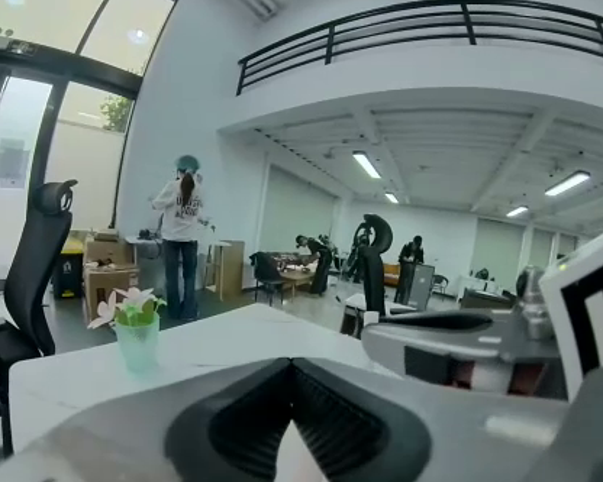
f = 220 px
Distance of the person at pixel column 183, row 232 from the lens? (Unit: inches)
Around 75.6 in.

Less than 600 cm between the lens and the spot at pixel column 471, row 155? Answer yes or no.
Yes.

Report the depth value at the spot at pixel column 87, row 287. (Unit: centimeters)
Around 138.7 cm.

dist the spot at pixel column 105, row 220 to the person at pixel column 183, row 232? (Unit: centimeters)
Around 123.5 cm.

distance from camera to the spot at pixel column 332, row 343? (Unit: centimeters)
Around 56.7 cm.

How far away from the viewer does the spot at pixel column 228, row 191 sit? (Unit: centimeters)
Around 318.0 cm.

